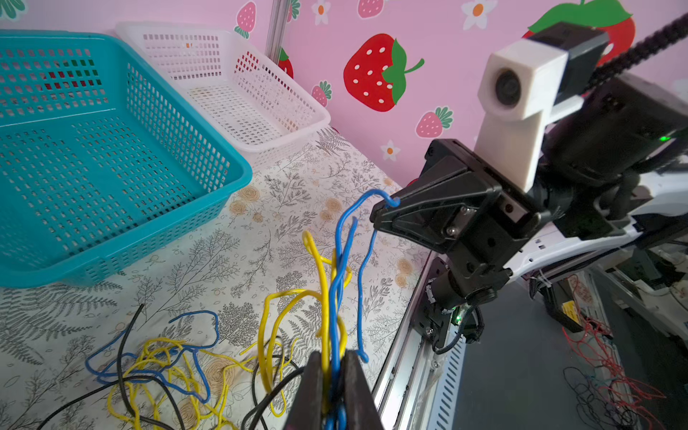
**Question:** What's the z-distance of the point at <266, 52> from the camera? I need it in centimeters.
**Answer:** 76.5 cm

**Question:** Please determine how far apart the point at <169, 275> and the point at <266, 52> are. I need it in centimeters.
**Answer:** 72.2 cm

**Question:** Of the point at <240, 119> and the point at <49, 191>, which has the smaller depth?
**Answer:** the point at <49, 191>

